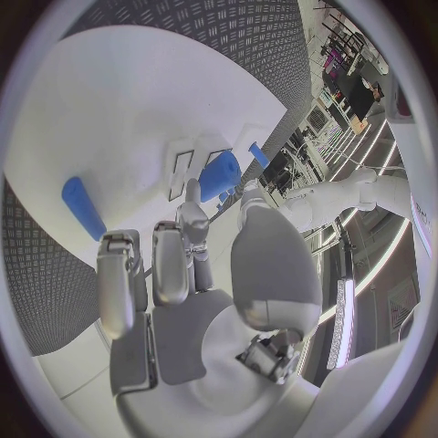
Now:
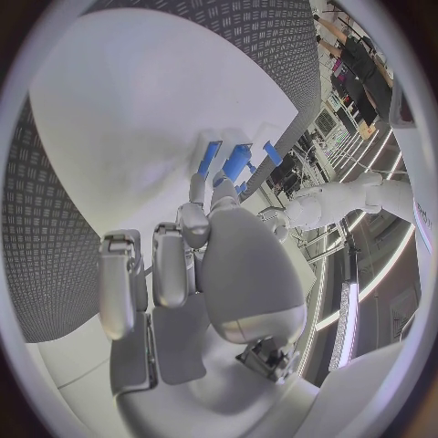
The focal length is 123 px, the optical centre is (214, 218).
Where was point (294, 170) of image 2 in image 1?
[286, 167]
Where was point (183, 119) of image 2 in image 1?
[146, 133]
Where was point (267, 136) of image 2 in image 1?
[253, 138]
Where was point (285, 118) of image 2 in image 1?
[272, 117]
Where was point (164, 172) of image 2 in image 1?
[134, 189]
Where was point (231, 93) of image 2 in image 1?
[200, 96]
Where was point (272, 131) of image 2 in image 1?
[258, 133]
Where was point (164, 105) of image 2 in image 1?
[120, 124]
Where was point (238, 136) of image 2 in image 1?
[215, 142]
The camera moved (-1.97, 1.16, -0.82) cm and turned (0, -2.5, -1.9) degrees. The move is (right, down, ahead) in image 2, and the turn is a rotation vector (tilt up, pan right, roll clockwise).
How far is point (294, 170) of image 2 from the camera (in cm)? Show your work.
Match in image 1: (286, 167)
Lens distortion: too large to triangulate
Depth ≈ 151.6 cm
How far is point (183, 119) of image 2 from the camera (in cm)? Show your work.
Match in image 1: (146, 133)
Lens distortion: too large to triangulate
Depth ≈ 8.0 cm
